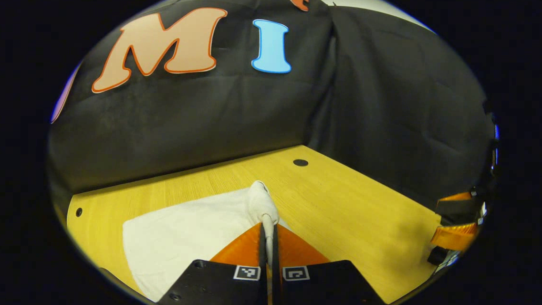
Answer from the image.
3D distance between pixel (220,151) and pixel (294,171) = 25.3 centimetres
shallower of pixel (294,171) and pixel (169,104) = pixel (169,104)
pixel (158,81) depth (from camera) = 26.0 centimetres
